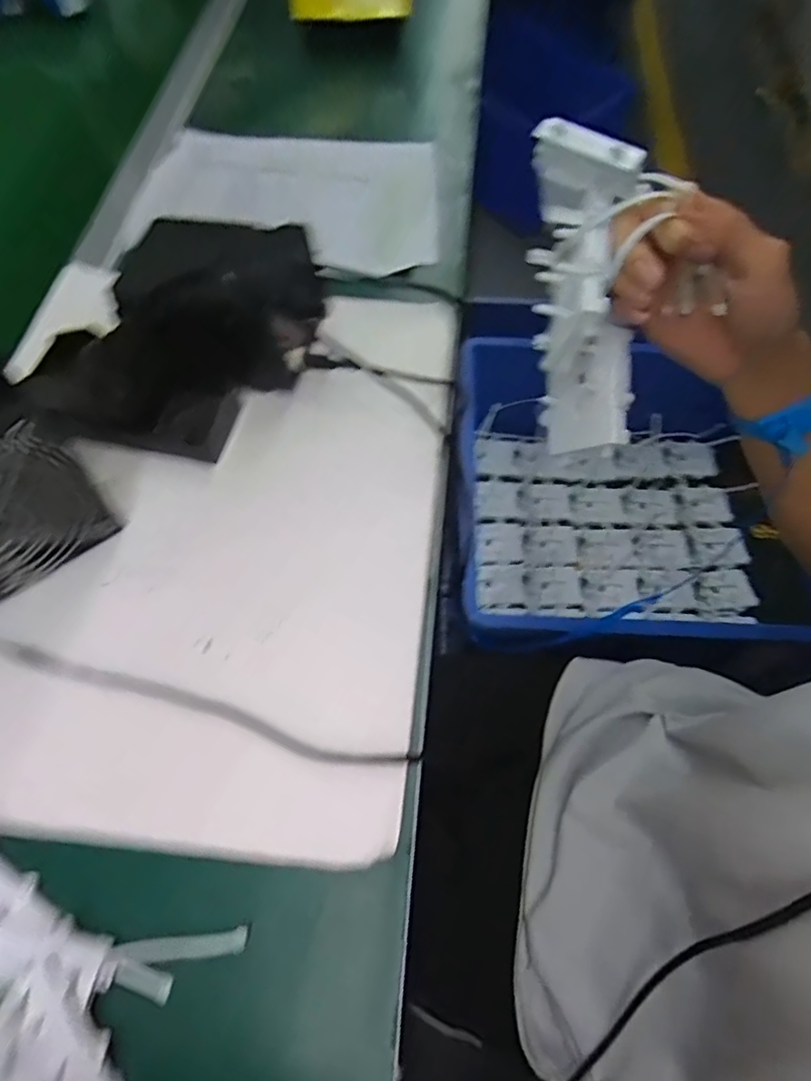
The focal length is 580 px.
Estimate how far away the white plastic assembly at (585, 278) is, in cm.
34.3
